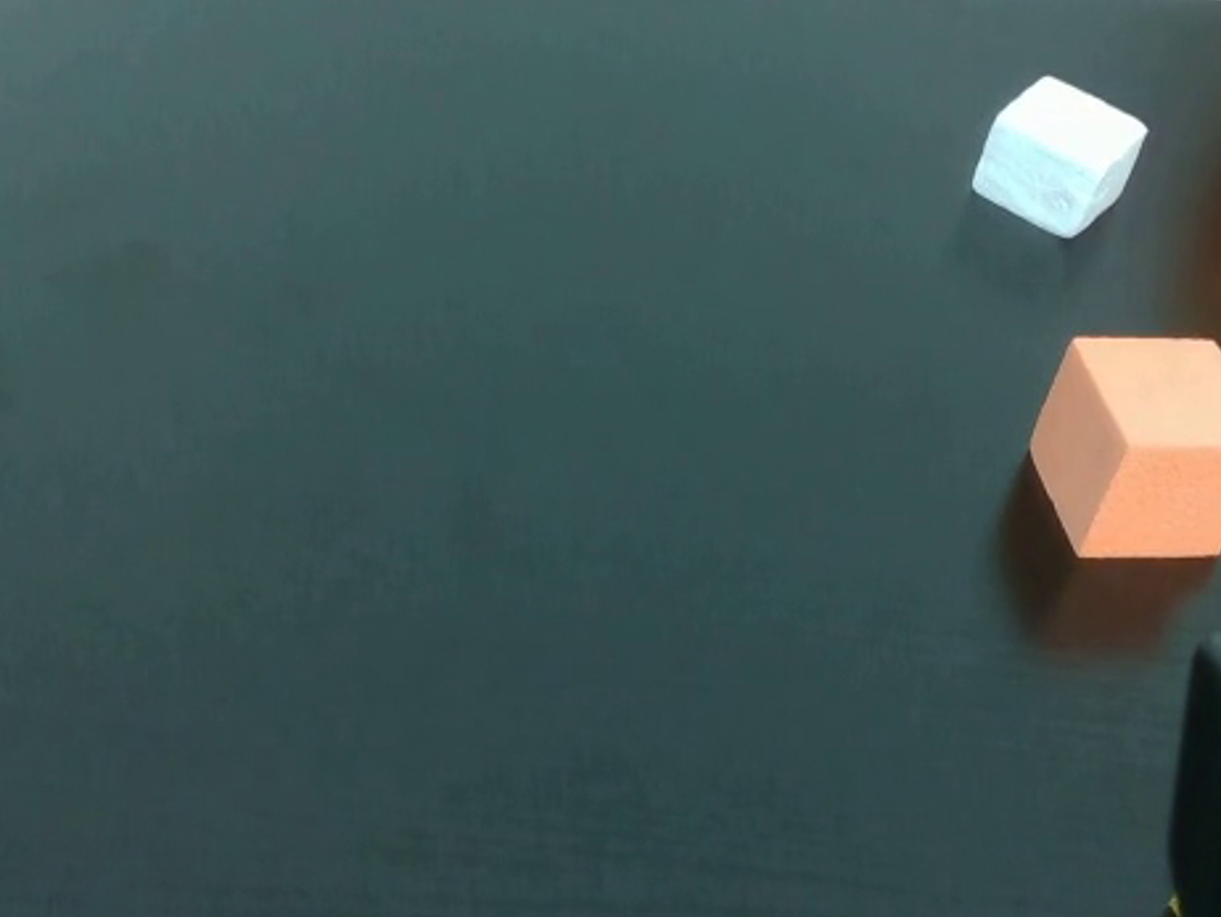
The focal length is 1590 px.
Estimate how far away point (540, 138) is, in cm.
47.2
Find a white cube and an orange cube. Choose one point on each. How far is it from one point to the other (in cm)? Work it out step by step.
White cube: at (1061, 154), depth: about 46.0 cm
Orange cube: at (1145, 447), depth: about 34.7 cm
Offset across the image: about 7.8 cm
Depth offset = 46.0 - 34.7 = 11.3 cm
Straight-line distance = sqrt(offset across the image^2 + depth offset^2) = sqrt(7.8^2 + 11.3^2) = 13.7 cm
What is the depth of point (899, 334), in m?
0.424
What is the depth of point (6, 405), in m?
0.356
